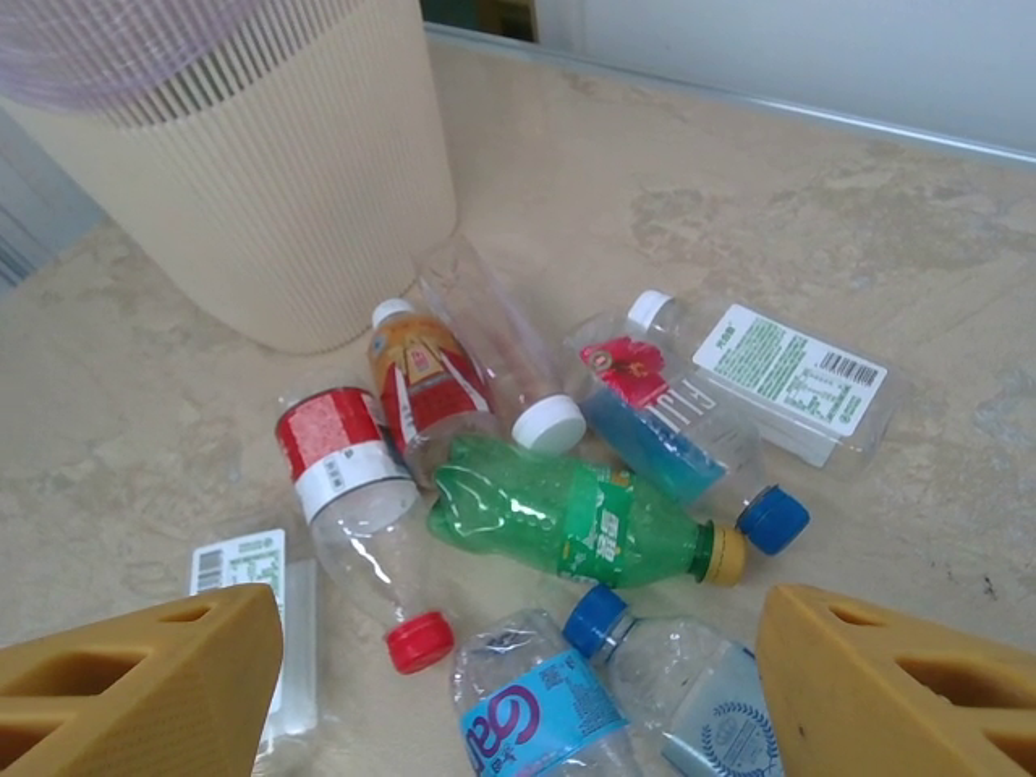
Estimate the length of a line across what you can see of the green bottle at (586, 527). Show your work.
True size ~ 5.7 cm
Opposite edges: (574, 579), (601, 467)
Apparent size = sqrt((601 - 574)**2 + (579 - 467)**2) = 115 px
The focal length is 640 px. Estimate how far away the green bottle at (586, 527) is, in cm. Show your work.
Depth = focal length * true size / apparent size = 640 * 5.7 / 115 = 31.7 cm
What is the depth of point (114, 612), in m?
0.378
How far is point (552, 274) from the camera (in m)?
0.480
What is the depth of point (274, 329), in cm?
44.6
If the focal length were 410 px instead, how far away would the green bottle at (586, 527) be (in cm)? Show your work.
Depth = focal length * true size / apparent size = 410 * 5.7 / 115 = 20.3 cm
